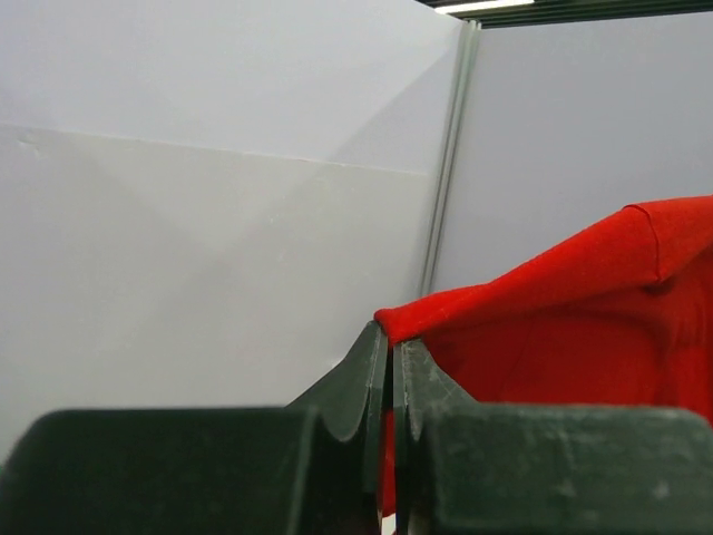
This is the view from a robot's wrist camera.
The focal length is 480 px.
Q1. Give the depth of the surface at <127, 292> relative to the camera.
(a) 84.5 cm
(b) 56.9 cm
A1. a

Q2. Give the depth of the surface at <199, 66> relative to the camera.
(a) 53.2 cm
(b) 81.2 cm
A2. b

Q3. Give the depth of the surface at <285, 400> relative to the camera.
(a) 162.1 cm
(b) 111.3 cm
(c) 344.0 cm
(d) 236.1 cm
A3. b

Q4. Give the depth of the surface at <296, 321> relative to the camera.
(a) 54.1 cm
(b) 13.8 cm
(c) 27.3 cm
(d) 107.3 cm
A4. d

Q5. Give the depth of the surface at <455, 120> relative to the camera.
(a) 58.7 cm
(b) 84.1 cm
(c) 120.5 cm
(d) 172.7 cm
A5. c

